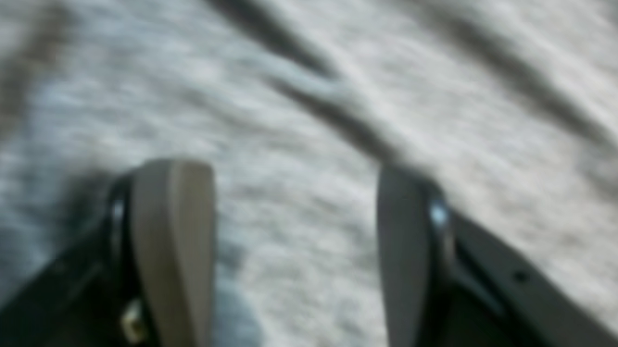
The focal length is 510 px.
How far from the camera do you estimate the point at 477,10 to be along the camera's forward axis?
0.191 metres

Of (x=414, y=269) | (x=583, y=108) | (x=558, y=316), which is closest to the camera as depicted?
(x=558, y=316)

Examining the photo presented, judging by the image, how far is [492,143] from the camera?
181 mm

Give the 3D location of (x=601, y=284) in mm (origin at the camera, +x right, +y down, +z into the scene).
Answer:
(107, 41, 184)

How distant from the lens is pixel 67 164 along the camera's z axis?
13.8 cm

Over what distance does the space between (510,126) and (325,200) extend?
7.6 cm

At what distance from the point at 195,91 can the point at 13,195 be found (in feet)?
0.189

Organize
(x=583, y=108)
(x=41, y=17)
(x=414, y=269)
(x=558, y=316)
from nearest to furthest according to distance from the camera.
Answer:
(x=558, y=316)
(x=414, y=269)
(x=41, y=17)
(x=583, y=108)

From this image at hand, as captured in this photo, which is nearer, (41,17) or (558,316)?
(558,316)

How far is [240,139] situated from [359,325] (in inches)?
2.65

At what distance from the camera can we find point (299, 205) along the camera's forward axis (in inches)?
6.11

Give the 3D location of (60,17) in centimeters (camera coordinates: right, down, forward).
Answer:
(-7.0, -4.4, 14.8)

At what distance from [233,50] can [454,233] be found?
10.0cm

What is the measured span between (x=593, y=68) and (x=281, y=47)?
0.123 m

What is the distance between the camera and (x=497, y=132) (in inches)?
7.19

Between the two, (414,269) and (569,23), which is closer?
(414,269)

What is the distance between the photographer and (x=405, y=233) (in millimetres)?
98

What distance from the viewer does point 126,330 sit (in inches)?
3.43

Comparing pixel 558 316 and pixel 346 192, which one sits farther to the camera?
pixel 346 192

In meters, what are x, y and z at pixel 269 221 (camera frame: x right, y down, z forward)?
(-0.012, 0.015, 0.152)

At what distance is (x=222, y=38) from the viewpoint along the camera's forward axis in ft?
0.533

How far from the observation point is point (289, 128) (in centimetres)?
16.0

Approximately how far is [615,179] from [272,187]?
13.2cm
